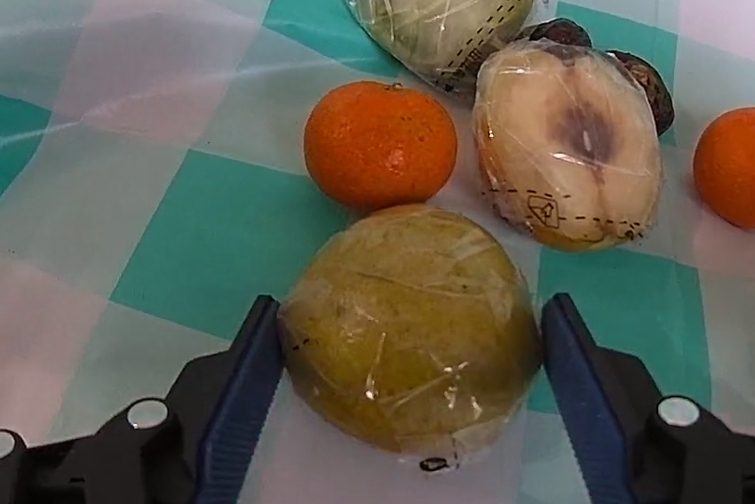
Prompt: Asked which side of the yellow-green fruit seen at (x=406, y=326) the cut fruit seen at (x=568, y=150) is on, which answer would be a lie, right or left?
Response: Left.

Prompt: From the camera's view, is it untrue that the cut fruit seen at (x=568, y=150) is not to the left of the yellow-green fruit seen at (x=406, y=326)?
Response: No.

